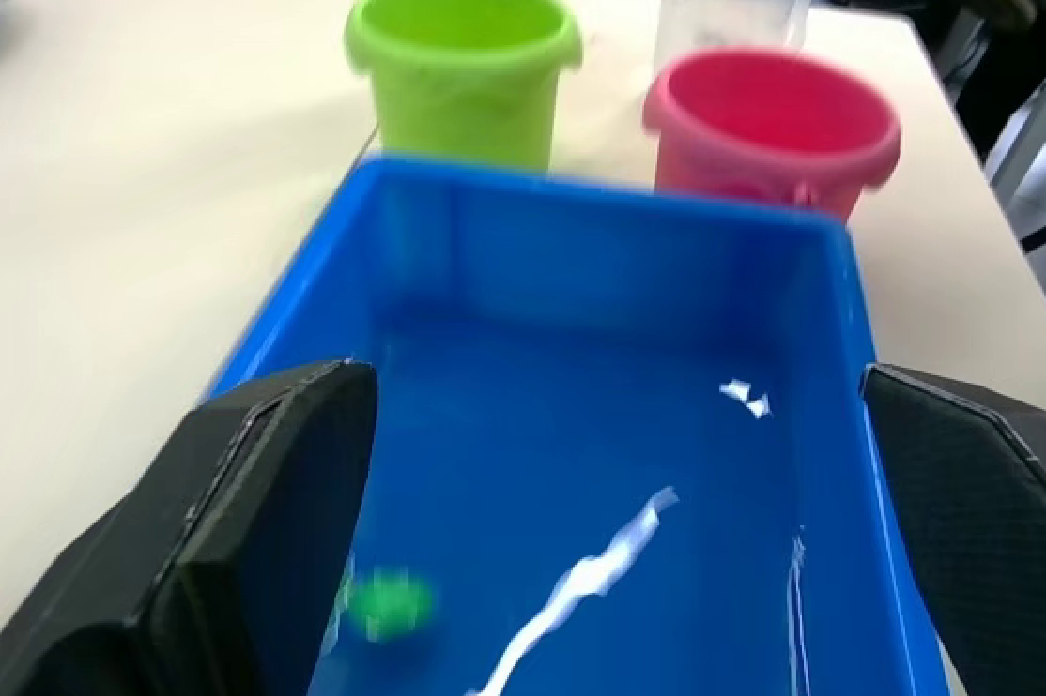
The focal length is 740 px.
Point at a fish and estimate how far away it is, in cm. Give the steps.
Location: (391, 603)
Edge pixels: (347, 617), (431, 589)
Size in the image = sqrt((431 - 347)**2 + (617 - 589)**2) = 89 px
Real size ~ 2.5 cm
Distance = focal length * real size / size in the image = 740 * 2.5 / 89 = 20.8 cm
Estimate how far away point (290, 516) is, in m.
0.066
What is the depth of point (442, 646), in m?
0.217
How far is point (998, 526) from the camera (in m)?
0.068
